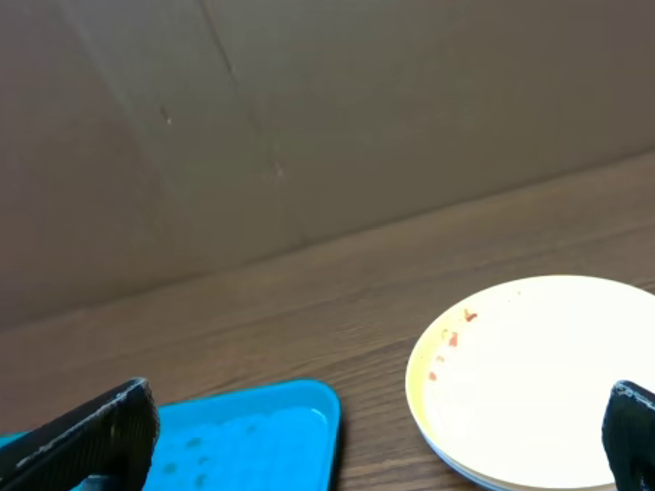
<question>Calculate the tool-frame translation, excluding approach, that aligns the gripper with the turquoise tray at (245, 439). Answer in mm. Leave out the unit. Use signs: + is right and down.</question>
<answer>-102, 221</answer>
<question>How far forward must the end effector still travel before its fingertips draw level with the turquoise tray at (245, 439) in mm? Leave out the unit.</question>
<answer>187</answer>
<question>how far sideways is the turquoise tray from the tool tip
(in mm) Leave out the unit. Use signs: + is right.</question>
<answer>-102</answer>
